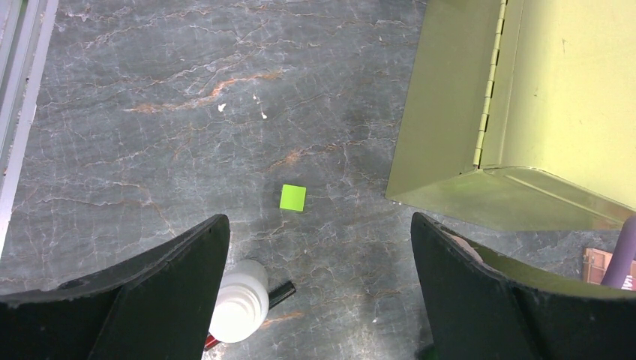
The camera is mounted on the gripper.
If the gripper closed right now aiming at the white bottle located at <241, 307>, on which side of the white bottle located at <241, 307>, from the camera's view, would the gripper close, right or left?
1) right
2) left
1)

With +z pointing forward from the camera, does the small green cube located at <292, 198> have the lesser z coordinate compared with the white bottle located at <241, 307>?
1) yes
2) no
2)

